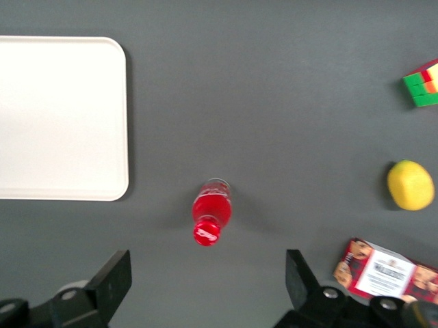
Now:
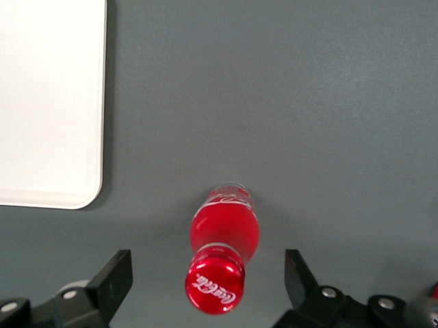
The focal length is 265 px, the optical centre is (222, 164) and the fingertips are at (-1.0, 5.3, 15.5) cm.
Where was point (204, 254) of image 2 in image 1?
[202, 219]
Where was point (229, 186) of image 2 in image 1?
[214, 182]
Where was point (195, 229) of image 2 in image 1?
[195, 210]
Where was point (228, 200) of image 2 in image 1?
[213, 192]
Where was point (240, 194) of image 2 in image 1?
[221, 187]
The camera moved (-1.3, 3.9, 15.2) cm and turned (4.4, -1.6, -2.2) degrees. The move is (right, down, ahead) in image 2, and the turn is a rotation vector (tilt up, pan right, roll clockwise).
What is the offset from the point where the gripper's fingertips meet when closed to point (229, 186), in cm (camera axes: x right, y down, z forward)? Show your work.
Match in image 1: (214, 182)
Lens distortion: small
With the camera's turn undone = (214, 182) rotated by (-4.4, 1.6, 2.2) degrees = (220, 202)
Parallax in y = 202 - 186 = 16 px
Pixels from centre = 202 - 164 = 38 px
Depth = (focal length · move down - pixels from centre · move ahead) / parallax = (265 · 3.9 - 38 · 15.2) / 16 = (1033.5 - 577.6) / 16 = 455.9 / 16 = 28.5 cm
Right of the camera = (x - centre x) · depth / focal length = (229 - 222) · 28.5 / 265 = 0.8 cm
Down from the camera = (y - centre y) · depth / focal length = (186 - 164) · 28.5 / 265 = 2.4 cm
Offset = (right, down, depth) - fingertips = (0.8, 2.4, 28.5) - (-1.0, 5.3, 15.5) = (1.8, -2.9, 13.0) cm
Between the fingers? no
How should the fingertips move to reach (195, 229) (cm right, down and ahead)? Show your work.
Match in image 1: (195, 210)
Lens distortion: small
With the camera's turn undone = (195, 210) rotated by (-4.4, 1.6, 2.2) degrees = (200, 230)
Parallax in x = 200 - 195 = 5 px, too small to triangulate
Depth by eye ≈ 19.1 cm
Right of the camera = (x - centre x) · depth / focal length = (195 - 222) · 19.1 / 265 = -1.9 cm
Down from the camera = (y - centre y) · depth / focal length = (229 - 164) · 19.1 / 265 = 4.7 cm
Offset = (right, down, depth) - fingertips = (-1.9, 4.7, 19.1) - (-1.0, 5.3, 15.5) = (-0.9, -0.6, 3.6) cm
Between the fingers? no
